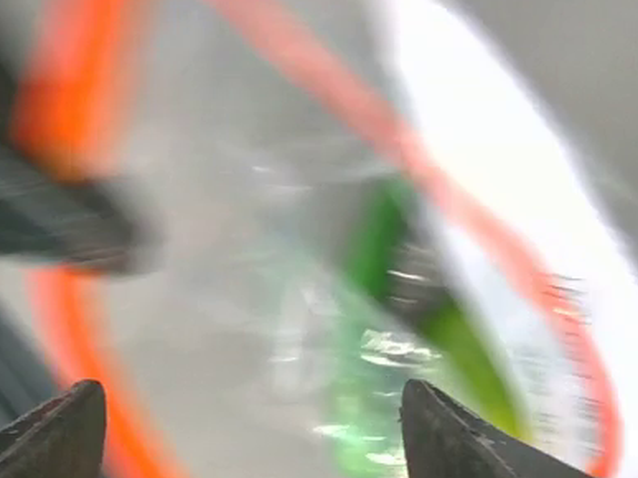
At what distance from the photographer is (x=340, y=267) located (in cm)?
31.7

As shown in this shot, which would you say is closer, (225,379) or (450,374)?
(450,374)

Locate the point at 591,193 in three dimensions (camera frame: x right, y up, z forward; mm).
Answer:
(120, 19, 298)

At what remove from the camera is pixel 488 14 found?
1.033 feet

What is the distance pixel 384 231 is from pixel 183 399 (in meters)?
0.13

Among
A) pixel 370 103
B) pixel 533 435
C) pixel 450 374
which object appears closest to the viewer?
pixel 533 435

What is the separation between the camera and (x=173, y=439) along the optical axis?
12.86 inches

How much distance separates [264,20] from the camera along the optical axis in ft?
1.10

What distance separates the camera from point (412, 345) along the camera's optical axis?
0.31 metres

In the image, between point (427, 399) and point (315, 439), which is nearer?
point (427, 399)

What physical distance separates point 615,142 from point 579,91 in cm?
2.8

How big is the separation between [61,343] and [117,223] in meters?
0.23

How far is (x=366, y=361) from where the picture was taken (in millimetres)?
310

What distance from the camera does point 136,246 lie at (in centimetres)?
15.0

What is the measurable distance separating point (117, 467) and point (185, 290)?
10.4cm

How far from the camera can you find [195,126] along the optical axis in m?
0.34

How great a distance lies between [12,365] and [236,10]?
0.754 feet

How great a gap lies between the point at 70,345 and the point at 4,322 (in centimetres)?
4.5

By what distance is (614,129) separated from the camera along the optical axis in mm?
299

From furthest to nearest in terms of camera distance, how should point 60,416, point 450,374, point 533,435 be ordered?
1. point 450,374
2. point 533,435
3. point 60,416

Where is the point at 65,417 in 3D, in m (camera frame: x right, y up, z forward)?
(-0.045, -0.032, 0.109)

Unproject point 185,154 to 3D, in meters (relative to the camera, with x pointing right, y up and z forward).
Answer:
(-0.070, 0.044, 0.339)

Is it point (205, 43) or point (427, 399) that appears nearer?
point (427, 399)
